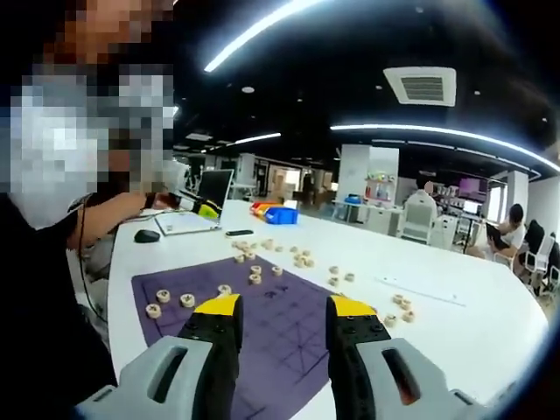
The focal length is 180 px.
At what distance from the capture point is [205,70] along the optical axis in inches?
74.39

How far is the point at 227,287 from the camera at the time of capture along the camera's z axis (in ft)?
1.091

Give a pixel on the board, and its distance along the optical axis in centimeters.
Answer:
[280, 332], 24.1 centimeters

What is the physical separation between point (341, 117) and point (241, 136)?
3.044 metres

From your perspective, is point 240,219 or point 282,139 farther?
point 282,139

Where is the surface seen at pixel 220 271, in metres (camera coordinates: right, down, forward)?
(-0.157, 0.147, 0.411)

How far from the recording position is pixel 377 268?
507mm

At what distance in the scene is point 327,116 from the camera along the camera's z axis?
3547 millimetres

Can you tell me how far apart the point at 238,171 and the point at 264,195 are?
108.0cm

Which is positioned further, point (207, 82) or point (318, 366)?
point (207, 82)

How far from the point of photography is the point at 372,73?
1697 mm

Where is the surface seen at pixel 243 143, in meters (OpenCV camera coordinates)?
(-1.252, -2.069, 5.239)

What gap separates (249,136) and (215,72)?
9.909ft

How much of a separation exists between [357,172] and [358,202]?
194.9 cm

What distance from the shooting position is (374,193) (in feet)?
11.914

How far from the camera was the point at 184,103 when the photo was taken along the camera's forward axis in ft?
10.116

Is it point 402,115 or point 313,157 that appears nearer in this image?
point 402,115

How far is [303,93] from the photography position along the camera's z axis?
270.0cm
